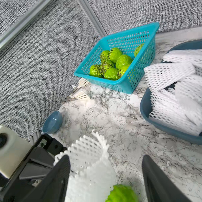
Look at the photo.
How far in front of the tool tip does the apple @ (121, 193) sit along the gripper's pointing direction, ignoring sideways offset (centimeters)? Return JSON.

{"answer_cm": 6}

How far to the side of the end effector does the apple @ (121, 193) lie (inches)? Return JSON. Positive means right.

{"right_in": 1}

